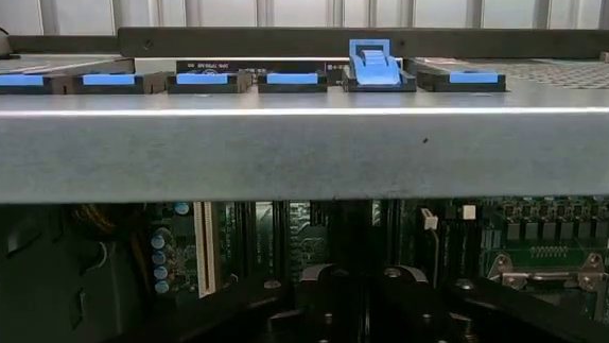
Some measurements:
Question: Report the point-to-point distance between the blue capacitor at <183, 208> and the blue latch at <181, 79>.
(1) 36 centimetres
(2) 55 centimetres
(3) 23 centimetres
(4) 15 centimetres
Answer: (4) 15 centimetres

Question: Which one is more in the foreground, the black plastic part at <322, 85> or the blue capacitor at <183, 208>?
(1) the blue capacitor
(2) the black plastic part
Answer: (2) the black plastic part

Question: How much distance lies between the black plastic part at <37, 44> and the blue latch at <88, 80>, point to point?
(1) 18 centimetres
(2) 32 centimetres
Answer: (1) 18 centimetres

